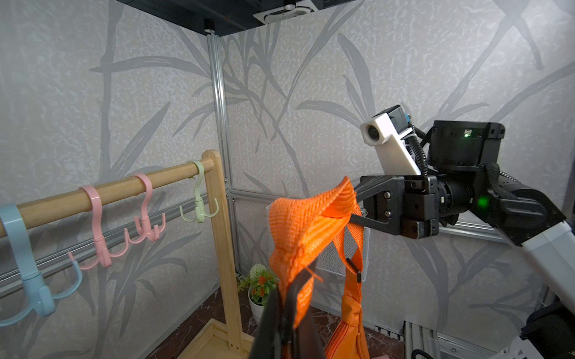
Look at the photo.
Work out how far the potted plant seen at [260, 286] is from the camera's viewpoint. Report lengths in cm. 67.5cm.
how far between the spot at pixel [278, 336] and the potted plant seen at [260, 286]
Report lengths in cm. 67.0cm.
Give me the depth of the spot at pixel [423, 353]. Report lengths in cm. 59.5cm.
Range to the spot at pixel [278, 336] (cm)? 6.8cm.
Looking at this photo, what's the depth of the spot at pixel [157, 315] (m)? 0.715m.
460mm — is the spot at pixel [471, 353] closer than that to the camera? Nope.
